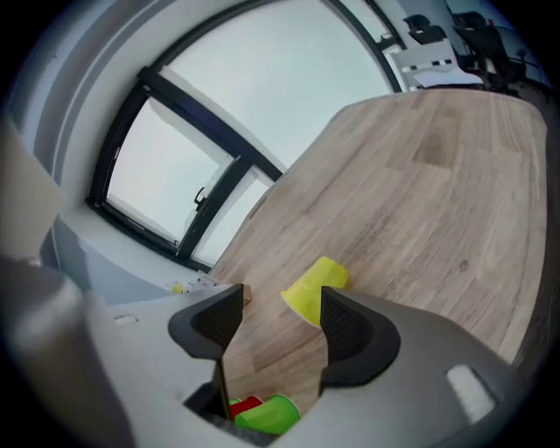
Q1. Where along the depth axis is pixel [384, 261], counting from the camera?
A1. ~5.8 inches

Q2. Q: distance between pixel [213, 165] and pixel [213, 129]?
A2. ~9.4 inches

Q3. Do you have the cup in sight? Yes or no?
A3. yes

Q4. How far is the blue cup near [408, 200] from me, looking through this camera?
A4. blue cup not found

